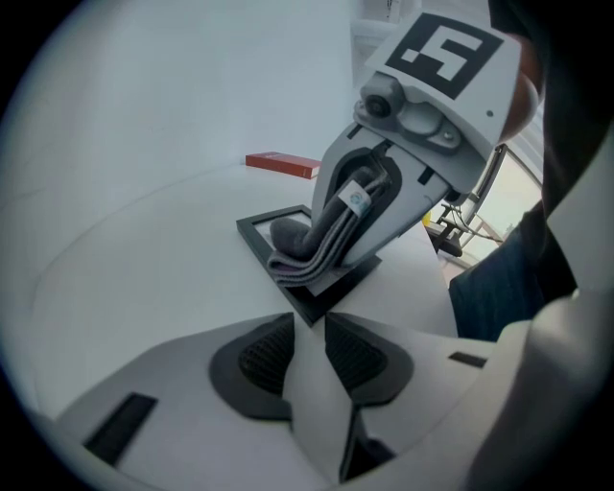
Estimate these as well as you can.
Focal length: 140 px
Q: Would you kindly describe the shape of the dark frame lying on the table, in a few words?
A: A flat rectangle
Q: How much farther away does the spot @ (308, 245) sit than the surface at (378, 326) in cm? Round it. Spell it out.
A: four centimetres
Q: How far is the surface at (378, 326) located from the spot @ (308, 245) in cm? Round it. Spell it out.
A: eight centimetres
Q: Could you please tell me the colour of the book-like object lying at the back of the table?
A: It is red.
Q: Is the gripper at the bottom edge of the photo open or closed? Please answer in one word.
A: Open
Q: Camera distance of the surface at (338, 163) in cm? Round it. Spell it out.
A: twelve centimetres
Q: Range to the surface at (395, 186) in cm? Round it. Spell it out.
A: nine centimetres
